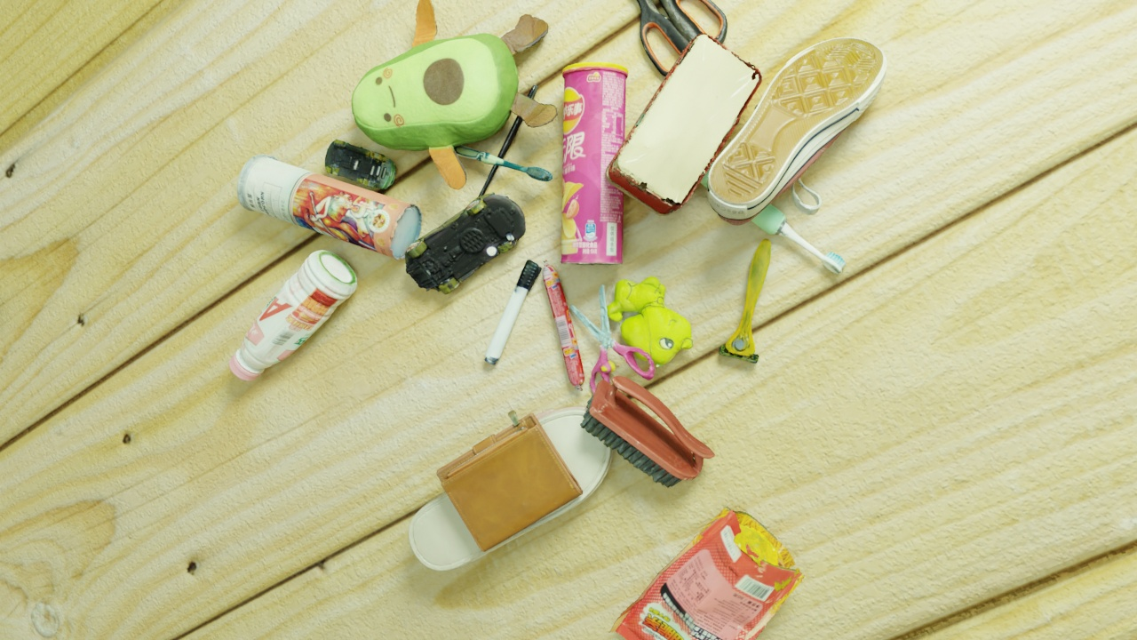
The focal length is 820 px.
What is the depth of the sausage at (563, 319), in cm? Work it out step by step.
Opposite edges: (548, 263), (580, 390)
Physical size across the view ≈ 14.9 cm
Size in pixels = √((580 − 548)² + (390 − 263)²) = 131 px
Distance from the camera = focal length × physical size / size in pixels = 820 × 14.9 / 131 = 93.3 cm
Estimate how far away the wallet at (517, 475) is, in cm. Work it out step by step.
Opposite edges: (457, 513), (557, 452)
Physical size across the view ≈ 12.9 cm
Size in pixels = √((557 − 457)² + (513 − 452)²) = 117 px
Distance from the camera = focal length × physical size / size in pixels = 820 × 12.9 / 117 = 90.4 cm
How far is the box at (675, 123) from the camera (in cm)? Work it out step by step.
Opposite edges: (731, 52), (636, 199)
Physical size across the view ≈ 17.6 cm
Size in pixels = √((731 − 636)² + (199 − 52)²) = 175 px
Distance from the camera = focal length × physical size / size in pixels = 820 × 17.6 / 175 = 82.5 cm
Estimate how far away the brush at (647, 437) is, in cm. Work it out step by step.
Opposite edges: (594, 391), (701, 471)
Physical size across the view ≈ 14.4 cm
Size in pixels = √((701 − 594)² + (471 − 391)²) = 134 px
Distance from the camera = focal length × physical size / size in pixels = 820 × 14.4 / 134 = 88.1 cm
